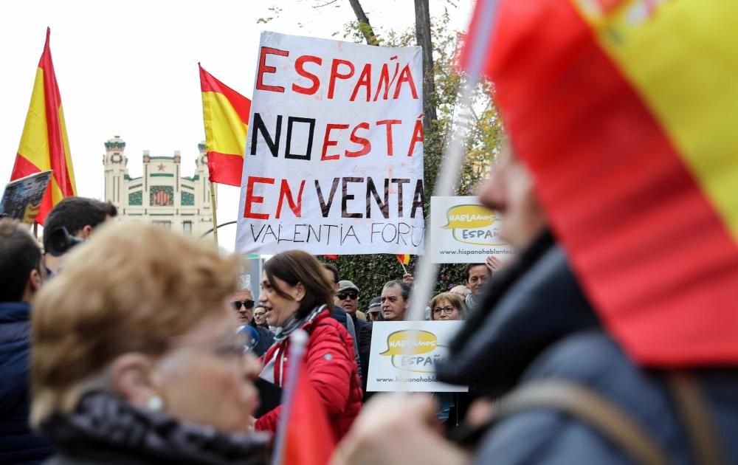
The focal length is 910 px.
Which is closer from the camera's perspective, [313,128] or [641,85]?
[641,85]

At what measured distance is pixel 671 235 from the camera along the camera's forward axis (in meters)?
1.09

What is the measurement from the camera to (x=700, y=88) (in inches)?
43.9

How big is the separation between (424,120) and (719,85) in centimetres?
1581

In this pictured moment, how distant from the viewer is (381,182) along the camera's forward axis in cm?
699

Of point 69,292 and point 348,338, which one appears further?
point 348,338

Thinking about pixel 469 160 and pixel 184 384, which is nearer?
pixel 184 384

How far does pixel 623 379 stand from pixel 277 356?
3.21 m

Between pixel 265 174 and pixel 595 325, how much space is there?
5914 millimetres

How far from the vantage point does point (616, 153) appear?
1.14 meters

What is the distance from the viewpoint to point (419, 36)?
1623 centimetres

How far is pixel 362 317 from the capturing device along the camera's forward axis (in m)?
9.94

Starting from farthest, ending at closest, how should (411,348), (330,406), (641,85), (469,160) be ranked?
(469,160)
(330,406)
(411,348)
(641,85)

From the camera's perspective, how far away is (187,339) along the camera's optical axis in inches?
64.4

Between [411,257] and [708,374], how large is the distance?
14120 millimetres

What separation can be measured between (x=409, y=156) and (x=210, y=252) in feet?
17.6

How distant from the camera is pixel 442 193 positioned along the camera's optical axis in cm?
138

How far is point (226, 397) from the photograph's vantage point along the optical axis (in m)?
1.69

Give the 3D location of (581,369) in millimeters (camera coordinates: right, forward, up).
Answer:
(251, 1080, -162)

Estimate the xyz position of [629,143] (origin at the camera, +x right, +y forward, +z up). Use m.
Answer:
(0.32, 1.13, 0.11)

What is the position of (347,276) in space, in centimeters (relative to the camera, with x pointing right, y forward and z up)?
(-37, 1591, -77)

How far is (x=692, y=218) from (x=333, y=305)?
3.63m

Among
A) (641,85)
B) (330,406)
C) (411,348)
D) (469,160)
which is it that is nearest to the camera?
(641,85)
